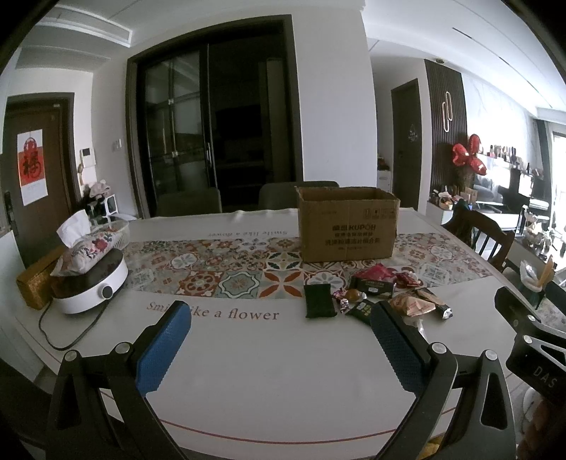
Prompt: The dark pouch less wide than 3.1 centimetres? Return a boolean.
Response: false

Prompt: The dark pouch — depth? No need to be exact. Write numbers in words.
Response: thirty-seven centimetres

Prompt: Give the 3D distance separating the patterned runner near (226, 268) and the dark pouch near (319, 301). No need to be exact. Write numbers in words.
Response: twenty-five centimetres

